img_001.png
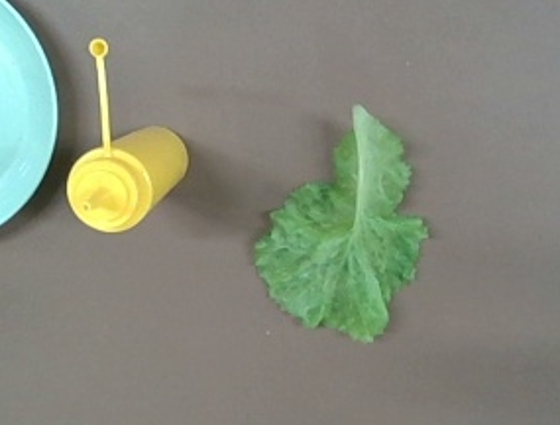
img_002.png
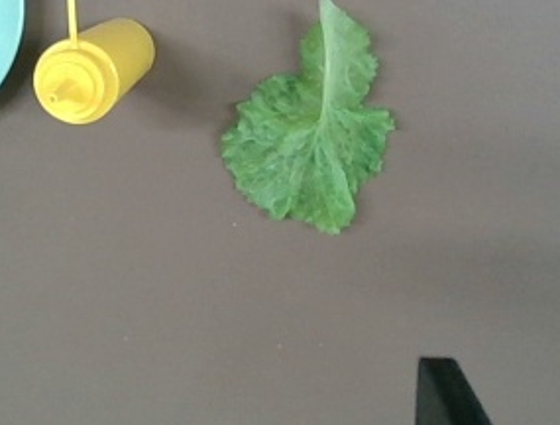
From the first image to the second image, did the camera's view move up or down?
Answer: down
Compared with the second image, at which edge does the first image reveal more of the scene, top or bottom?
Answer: top
